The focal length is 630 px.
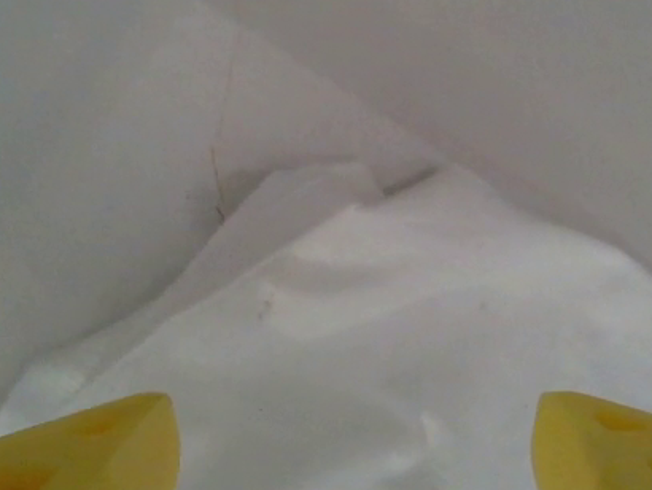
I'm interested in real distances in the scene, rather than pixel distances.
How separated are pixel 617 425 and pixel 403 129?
0.12m

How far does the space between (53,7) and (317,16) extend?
7.2 centimetres

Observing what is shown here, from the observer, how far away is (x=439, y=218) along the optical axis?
7.22 inches

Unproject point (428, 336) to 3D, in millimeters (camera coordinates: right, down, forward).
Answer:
(30, 27, 185)

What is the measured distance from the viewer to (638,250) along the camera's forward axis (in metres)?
0.19

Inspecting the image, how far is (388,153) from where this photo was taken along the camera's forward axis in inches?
7.11

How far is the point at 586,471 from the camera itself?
77 millimetres

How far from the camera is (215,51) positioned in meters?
0.17

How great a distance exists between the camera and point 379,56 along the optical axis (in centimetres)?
17.8

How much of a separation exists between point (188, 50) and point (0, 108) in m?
0.05

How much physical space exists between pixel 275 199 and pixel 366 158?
1.13 inches

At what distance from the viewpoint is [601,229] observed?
0.623 feet

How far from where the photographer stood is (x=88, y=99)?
170 millimetres

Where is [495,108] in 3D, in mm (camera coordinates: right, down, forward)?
(51, -41, 183)

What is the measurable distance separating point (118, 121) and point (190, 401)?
80mm

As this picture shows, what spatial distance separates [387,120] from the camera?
0.18m

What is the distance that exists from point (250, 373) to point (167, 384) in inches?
0.89

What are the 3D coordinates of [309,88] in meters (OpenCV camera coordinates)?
(-0.005, -0.045, 0.177)
